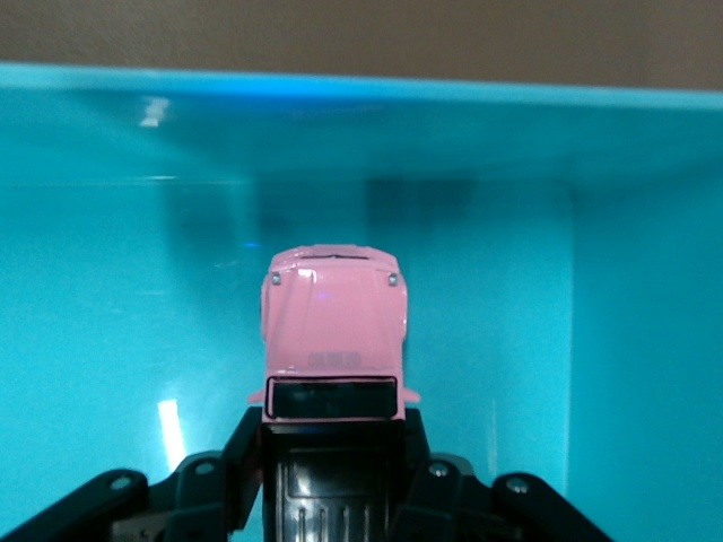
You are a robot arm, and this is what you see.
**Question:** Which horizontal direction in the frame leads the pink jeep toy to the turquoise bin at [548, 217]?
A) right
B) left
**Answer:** A) right

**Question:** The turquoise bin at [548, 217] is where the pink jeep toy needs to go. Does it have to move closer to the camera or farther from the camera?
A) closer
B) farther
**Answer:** B) farther

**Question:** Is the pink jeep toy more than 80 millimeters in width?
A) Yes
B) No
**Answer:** B) No

